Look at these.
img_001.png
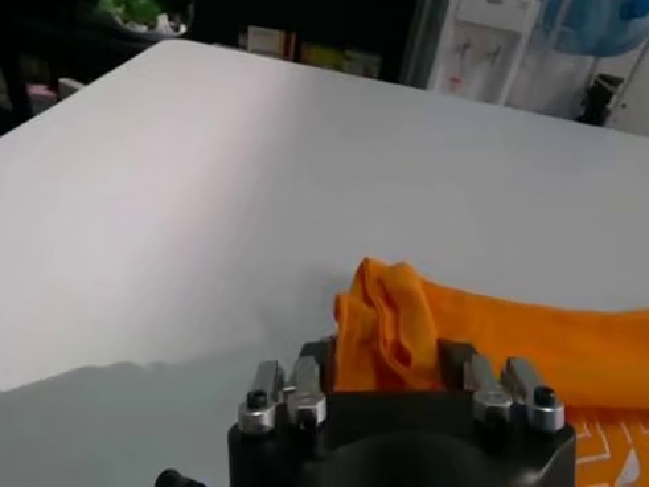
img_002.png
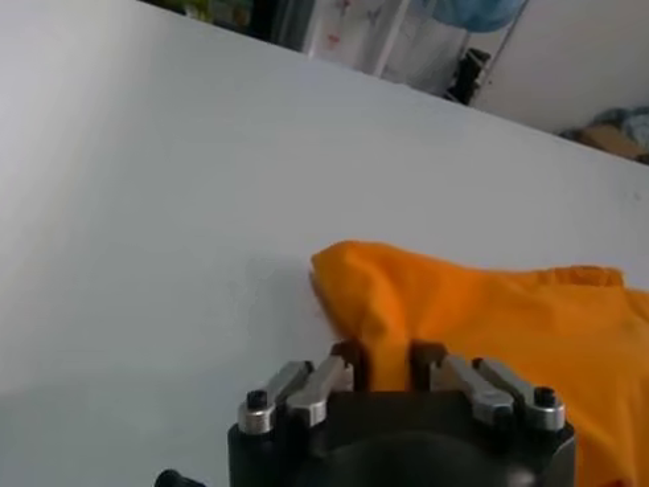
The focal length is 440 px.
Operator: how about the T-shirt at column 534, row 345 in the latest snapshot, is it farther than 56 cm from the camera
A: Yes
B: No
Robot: B
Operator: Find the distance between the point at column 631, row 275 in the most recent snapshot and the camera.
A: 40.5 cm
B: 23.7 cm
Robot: A
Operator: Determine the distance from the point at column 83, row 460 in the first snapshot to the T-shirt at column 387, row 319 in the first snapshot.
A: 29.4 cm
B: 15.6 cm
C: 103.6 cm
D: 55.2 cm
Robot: B
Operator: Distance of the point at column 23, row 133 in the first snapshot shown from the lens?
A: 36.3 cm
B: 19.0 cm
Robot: A
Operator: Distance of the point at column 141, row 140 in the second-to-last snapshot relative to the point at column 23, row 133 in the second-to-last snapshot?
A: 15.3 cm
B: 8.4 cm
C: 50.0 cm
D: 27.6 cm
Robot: B
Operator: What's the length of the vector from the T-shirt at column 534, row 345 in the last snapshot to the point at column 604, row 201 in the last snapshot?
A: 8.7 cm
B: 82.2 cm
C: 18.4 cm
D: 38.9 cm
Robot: D
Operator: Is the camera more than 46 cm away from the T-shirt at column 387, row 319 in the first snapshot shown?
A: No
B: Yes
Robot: A
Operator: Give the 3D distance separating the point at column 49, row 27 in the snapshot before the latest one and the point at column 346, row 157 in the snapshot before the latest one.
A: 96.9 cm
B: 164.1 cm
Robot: B
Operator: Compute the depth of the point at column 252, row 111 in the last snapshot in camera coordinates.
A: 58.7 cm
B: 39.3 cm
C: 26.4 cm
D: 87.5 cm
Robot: B
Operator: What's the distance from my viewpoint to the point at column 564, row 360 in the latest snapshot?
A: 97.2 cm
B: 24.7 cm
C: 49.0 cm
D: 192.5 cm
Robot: B
